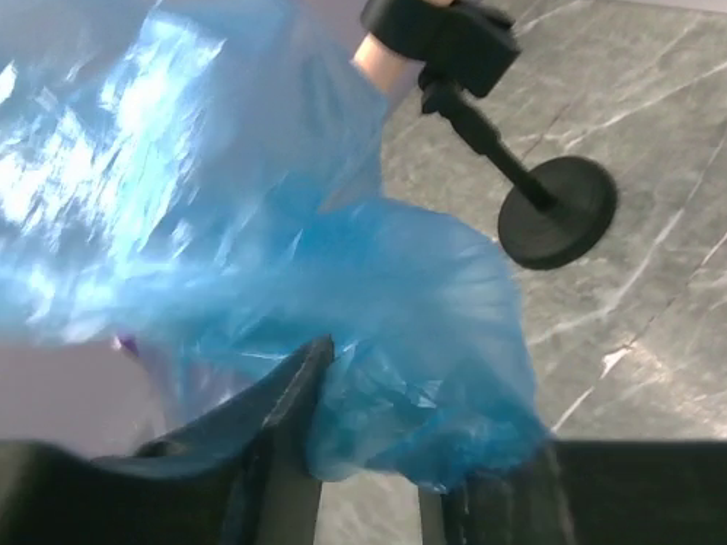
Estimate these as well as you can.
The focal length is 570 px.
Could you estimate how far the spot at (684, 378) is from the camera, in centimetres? 36.0 centimetres
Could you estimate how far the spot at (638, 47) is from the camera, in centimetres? 52.2 centimetres
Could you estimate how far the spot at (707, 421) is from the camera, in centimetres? 33.8 centimetres
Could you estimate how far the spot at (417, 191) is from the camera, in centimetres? 66.8 centimetres
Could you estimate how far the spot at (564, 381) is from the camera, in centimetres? 42.1 centimetres
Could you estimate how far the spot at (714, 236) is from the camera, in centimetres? 38.7 centimetres
